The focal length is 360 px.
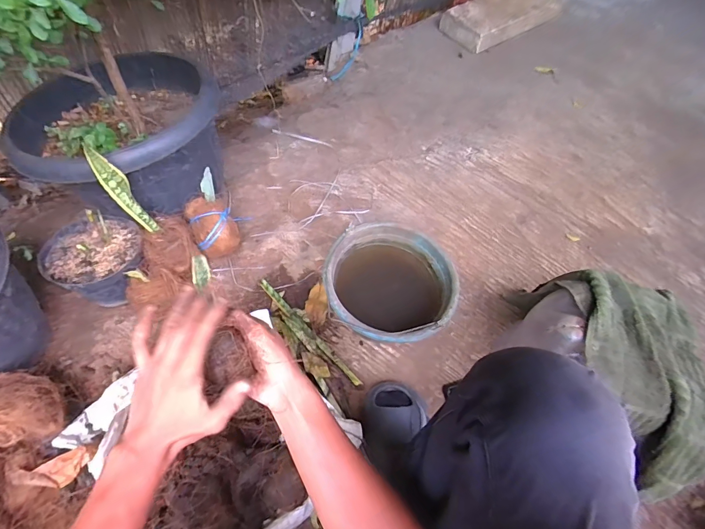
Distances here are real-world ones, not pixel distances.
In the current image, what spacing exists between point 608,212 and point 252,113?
5.650 ft

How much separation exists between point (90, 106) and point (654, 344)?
115.0 centimetres

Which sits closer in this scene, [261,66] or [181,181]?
[181,181]

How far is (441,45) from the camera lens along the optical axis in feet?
4.65

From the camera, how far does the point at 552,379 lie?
0.919 ft

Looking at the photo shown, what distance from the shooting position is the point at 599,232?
0.95 meters

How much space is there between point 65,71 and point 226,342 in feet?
1.82

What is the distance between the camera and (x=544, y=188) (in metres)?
1.02

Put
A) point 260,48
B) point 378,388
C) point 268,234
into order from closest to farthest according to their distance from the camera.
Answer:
point 378,388 → point 268,234 → point 260,48

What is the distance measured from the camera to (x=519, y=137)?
3.751 ft

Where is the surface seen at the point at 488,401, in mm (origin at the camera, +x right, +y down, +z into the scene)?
(106, 107, 282)

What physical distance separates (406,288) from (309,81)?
101.8 cm

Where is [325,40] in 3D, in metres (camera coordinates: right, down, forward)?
(-0.096, -0.796, 1.284)

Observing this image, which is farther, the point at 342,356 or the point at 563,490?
the point at 342,356

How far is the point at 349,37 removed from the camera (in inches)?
50.74

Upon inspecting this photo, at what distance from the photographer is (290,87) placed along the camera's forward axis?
132.0 centimetres

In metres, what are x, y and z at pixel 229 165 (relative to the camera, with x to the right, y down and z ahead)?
(-0.363, -0.291, 1.067)

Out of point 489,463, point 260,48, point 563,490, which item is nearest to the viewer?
point 563,490

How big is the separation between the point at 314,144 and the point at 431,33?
29.36 inches

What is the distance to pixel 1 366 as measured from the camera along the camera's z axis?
2.046 ft

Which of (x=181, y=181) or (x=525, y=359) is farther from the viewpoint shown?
(x=181, y=181)

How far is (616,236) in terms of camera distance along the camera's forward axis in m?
0.96

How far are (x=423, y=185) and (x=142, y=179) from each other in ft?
2.29
